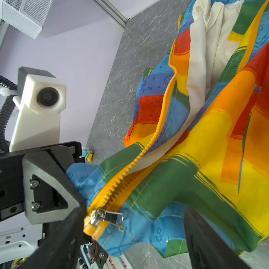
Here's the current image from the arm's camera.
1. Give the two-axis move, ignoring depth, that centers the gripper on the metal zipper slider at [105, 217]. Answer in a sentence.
2 cm left and 1 cm down should do it.
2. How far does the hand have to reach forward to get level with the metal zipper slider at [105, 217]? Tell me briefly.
Roughly 1 cm ahead of the tips.
